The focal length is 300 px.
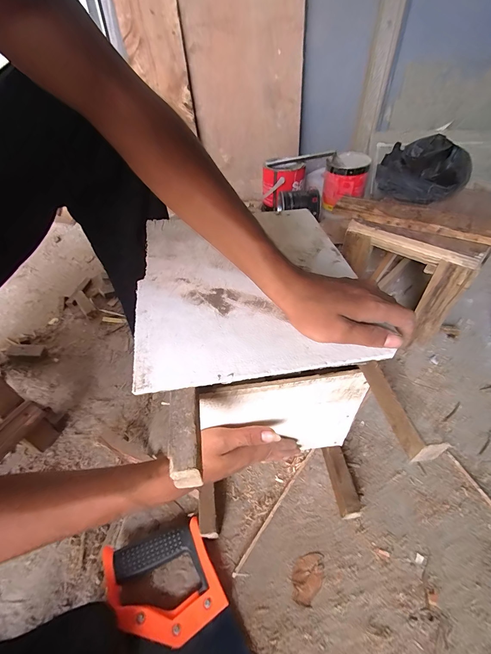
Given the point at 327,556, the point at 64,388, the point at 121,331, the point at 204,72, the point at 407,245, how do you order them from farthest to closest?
the point at 204,72, the point at 121,331, the point at 64,388, the point at 407,245, the point at 327,556

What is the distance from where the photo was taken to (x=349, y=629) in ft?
1.09

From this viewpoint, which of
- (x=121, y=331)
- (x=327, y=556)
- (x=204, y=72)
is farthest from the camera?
(x=204, y=72)

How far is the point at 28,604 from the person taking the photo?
0.39 metres

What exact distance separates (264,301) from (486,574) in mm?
430

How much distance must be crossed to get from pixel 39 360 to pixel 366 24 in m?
1.35

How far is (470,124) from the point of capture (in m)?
1.02

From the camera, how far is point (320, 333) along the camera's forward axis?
0.919 ft

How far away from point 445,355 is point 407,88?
0.96m

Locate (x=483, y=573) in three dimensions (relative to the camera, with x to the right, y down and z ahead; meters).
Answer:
(0.292, 0.302, 0.362)

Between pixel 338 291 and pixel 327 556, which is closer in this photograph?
pixel 338 291

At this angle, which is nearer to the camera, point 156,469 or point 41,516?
point 41,516

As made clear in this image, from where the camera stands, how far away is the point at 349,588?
14.03 inches

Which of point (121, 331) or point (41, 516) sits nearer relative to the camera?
point (41, 516)

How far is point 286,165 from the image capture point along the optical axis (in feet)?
3.44

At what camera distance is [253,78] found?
978 millimetres

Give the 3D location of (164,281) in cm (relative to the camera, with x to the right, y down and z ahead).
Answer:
(-9.8, -5.5, 35.7)

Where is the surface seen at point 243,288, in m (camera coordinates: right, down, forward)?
(-0.002, -0.045, 0.350)

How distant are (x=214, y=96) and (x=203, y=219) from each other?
3.194ft

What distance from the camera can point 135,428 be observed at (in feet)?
1.78

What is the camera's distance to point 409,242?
52.1 centimetres

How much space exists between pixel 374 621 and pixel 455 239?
561 mm

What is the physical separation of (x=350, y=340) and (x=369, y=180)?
3.172 ft
